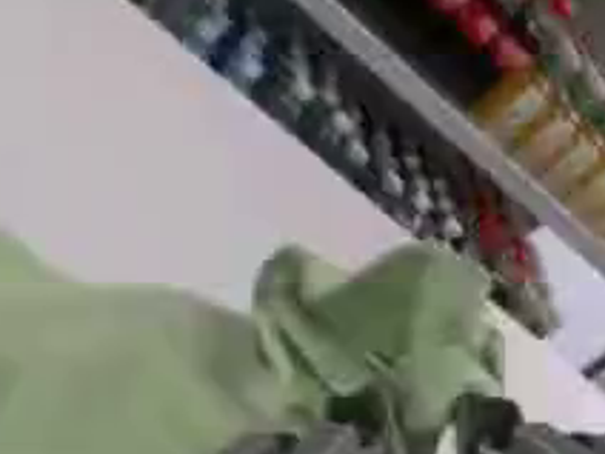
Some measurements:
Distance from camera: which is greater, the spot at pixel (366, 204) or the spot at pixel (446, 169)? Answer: The spot at pixel (446, 169)
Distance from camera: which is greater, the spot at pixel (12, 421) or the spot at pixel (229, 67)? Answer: The spot at pixel (229, 67)
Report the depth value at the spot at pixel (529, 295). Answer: Around 164 cm
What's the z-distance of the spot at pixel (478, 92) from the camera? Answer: Around 146 cm
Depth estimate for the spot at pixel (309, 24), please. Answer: Around 156 cm
